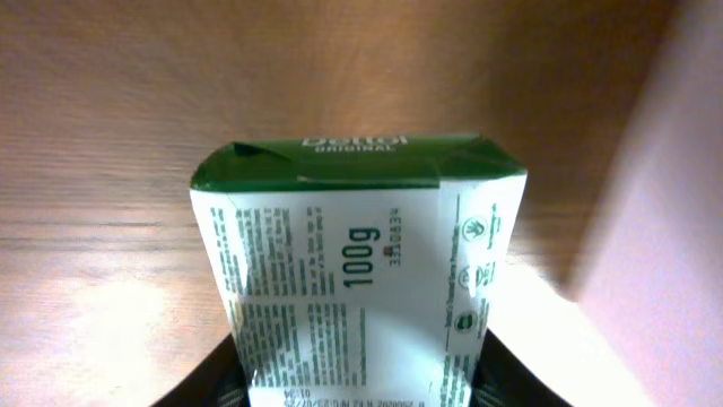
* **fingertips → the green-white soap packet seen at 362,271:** 1.5 in
